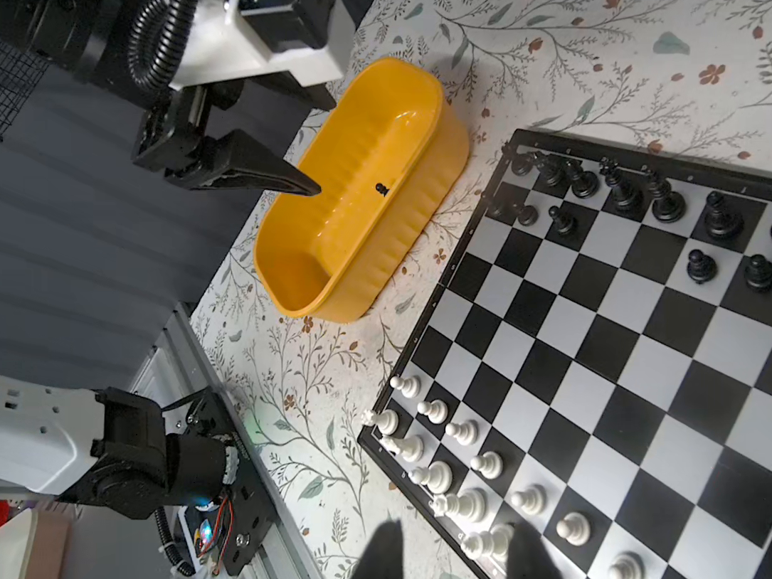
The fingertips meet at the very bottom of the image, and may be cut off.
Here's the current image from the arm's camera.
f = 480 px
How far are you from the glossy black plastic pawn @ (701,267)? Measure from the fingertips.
0.235 m
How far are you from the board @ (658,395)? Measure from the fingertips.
0.216 m
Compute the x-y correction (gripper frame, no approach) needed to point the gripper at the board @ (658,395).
right: 0.119 m, then down: 0.094 m
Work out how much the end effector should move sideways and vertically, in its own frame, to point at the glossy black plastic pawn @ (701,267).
right: 0.143 m, then down: 0.031 m
